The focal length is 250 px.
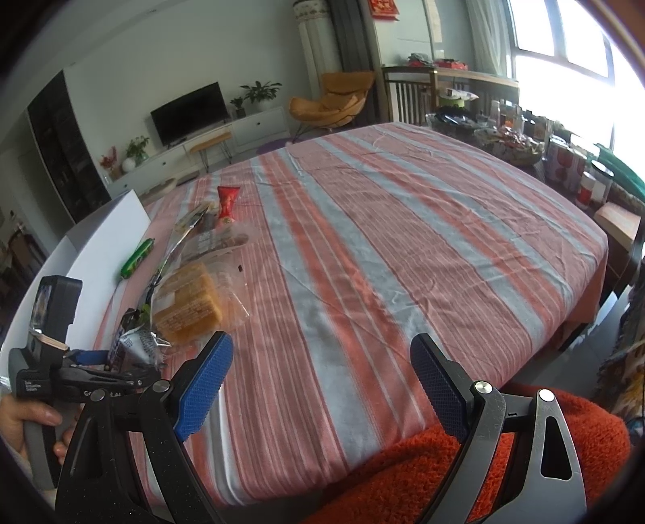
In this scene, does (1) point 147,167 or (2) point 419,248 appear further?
(1) point 147,167

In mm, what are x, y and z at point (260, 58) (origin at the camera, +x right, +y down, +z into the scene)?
(-687, -2446, 2096)

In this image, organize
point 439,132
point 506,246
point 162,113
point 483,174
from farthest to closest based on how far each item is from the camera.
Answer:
1. point 162,113
2. point 439,132
3. point 483,174
4. point 506,246

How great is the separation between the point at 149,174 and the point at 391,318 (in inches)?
126.19

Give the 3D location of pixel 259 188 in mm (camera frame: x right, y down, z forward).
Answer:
(-121, -158, 476)

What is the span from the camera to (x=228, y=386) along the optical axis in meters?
0.195

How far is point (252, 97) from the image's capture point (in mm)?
2330

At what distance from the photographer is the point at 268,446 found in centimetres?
15.2

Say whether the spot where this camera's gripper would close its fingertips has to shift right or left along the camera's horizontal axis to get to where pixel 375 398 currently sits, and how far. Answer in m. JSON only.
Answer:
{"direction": "right", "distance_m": 0.042}

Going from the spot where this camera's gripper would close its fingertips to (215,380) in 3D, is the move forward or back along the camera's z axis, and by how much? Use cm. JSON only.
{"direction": "back", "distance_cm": 4.1}

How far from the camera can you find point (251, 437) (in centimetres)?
15.9

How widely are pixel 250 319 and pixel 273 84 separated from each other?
10.021ft

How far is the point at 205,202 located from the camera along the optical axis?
1.498 ft

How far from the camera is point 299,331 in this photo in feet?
0.741

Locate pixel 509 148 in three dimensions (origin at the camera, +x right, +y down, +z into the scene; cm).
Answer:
(55.6, -34.4, 50.4)

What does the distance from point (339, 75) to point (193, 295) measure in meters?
2.755

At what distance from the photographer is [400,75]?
70.57 inches

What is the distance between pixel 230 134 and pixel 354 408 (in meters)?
2.826

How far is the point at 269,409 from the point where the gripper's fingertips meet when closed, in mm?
101

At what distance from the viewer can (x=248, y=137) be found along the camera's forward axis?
99.33 inches

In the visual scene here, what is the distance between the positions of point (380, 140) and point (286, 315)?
544 millimetres

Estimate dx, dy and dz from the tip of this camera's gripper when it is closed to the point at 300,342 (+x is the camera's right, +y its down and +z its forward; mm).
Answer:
(-18, 33, 88)

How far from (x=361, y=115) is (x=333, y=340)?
9.056 ft

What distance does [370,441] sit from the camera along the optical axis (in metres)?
0.144

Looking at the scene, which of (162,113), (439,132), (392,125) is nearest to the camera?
(392,125)

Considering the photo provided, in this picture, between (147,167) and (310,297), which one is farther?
(147,167)

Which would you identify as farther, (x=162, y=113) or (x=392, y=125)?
(x=162, y=113)
